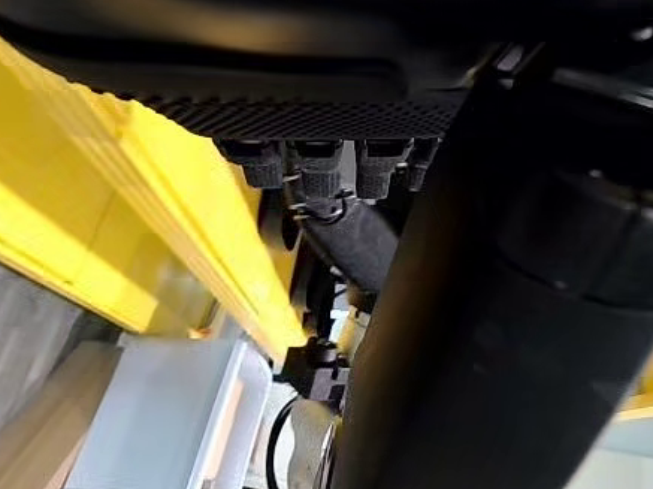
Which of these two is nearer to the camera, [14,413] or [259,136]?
[259,136]

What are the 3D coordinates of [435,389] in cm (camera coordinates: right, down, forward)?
(1.5, 2.0, 6.3)

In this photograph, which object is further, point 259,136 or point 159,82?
point 259,136

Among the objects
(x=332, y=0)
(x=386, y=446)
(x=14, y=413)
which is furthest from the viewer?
(x=14, y=413)

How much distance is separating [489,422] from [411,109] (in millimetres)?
51

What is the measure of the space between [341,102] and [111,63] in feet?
0.104

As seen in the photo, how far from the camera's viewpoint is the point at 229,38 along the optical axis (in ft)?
0.176

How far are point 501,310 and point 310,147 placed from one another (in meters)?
0.086

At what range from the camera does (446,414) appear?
0.212 ft

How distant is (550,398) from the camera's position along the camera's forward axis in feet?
0.194

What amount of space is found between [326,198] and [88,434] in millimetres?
850

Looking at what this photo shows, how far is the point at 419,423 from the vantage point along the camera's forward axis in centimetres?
6.7

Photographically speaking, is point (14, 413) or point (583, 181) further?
point (14, 413)

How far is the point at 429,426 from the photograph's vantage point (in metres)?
0.067

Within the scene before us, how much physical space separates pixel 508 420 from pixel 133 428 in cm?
88.5

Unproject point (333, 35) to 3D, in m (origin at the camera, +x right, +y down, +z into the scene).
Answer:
(0.001, -0.024, 0.051)

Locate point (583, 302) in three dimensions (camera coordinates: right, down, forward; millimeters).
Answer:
(30, 7, 52)

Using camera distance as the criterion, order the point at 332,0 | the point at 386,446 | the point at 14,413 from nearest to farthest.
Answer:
the point at 332,0 < the point at 386,446 < the point at 14,413

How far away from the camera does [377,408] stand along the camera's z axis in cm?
7.4

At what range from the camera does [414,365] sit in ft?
0.212

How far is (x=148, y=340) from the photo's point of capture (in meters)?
0.904

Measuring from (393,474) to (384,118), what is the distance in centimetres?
6.1

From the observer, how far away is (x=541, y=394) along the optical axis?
59 millimetres
